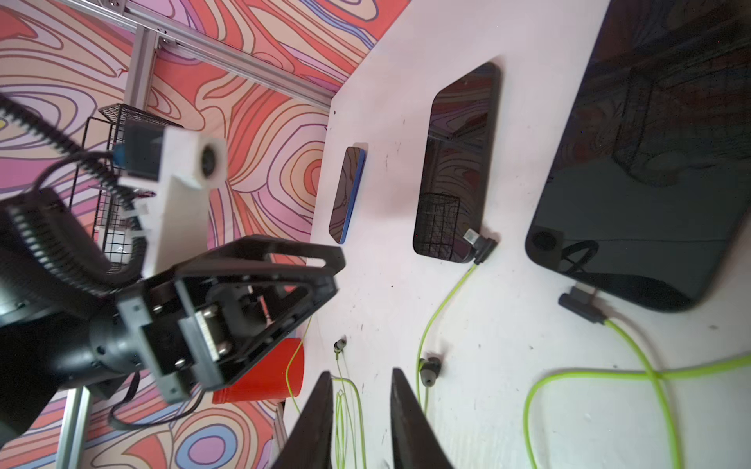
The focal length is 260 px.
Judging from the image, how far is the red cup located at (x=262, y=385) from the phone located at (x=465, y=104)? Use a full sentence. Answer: Measured in 3D, the distance from the red cup located at (x=262, y=385) to the phone located at (x=465, y=104) is 20.7 inches.
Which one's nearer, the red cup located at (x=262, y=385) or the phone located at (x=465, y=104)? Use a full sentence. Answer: For the red cup located at (x=262, y=385) versus the phone located at (x=465, y=104), closer to the camera is the phone.
